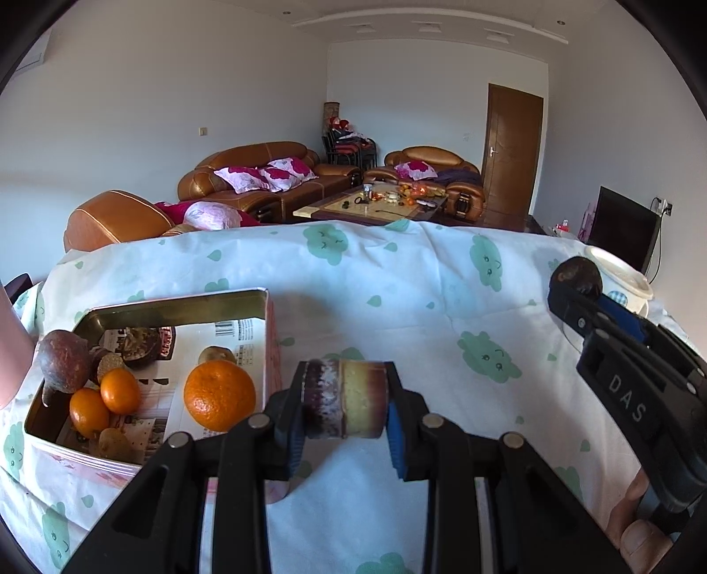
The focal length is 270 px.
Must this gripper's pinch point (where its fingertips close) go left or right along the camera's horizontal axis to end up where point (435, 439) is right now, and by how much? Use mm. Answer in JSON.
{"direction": "right", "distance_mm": 27}

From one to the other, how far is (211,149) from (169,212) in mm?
1688

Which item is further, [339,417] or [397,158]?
[397,158]

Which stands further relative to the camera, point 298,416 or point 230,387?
point 230,387

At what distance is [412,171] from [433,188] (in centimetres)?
55.6

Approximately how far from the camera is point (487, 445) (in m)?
0.070

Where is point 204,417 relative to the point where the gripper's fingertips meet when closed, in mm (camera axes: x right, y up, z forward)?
(-81, -32, 0)

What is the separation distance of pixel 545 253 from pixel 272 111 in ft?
11.995

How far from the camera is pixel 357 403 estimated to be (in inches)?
3.62

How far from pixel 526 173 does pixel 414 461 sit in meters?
4.649

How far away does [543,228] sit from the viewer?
9.690 feet

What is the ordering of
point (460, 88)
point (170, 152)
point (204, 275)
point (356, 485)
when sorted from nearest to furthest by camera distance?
point (356, 485) → point (204, 275) → point (170, 152) → point (460, 88)

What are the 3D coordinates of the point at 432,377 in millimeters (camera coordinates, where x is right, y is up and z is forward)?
(67, -58, 195)

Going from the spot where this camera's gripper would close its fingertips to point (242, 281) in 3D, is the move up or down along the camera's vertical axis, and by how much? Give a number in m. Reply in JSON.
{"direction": "up", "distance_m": 0.054}

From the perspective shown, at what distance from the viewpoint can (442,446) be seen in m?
0.067

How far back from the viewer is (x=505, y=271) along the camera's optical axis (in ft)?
0.898

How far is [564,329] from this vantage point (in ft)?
0.776

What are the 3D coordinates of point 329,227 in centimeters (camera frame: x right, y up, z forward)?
(-1.7, 8.1, 28.5)

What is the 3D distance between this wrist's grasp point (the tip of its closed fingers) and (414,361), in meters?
0.098

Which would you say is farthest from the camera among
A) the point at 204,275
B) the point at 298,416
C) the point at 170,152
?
the point at 170,152

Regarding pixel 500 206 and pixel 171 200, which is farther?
pixel 500 206

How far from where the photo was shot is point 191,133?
195.6cm

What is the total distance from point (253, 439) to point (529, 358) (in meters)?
0.240

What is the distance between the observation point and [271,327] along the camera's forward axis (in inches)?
7.29

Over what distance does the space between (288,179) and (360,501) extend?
273.3 cm

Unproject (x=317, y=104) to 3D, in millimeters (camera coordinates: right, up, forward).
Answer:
(-446, 3158, 3472)

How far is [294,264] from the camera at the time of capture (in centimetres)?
24.6
